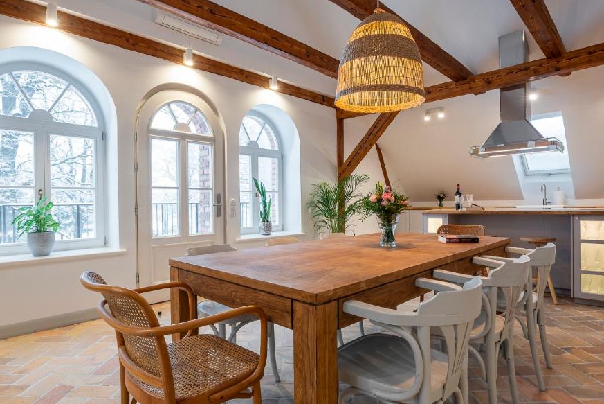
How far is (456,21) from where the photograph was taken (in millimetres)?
4366

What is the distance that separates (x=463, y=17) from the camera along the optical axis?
14.1 ft

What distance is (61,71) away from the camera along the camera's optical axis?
343cm

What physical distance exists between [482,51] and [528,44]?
0.50 m

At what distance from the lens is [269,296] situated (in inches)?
53.0

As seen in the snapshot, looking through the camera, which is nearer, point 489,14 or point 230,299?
point 230,299

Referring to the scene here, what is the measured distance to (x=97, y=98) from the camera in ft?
11.8

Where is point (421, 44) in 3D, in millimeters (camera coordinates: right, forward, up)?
(1230, 3745, 1627)

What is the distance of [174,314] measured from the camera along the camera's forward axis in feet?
5.91

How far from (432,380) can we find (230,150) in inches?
144

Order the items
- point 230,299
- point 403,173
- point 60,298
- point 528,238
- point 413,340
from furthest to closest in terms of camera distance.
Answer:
point 403,173
point 528,238
point 60,298
point 230,299
point 413,340

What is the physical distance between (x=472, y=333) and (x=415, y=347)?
26.4 inches

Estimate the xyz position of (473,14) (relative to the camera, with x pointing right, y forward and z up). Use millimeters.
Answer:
(2005, 4241, 2187)

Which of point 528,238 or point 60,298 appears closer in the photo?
point 60,298

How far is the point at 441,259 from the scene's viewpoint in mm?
1847

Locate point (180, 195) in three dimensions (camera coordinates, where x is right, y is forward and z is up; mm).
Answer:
(-1369, 4032, 67)

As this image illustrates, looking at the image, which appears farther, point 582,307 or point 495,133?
point 495,133

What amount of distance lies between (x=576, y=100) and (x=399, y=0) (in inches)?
107

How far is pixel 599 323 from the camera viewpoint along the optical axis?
3078 mm

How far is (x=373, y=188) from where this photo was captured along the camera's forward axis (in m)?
7.16

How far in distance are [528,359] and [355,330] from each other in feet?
4.10

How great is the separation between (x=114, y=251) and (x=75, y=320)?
679 mm

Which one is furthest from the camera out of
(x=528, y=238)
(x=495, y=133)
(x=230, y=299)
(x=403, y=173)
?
(x=403, y=173)
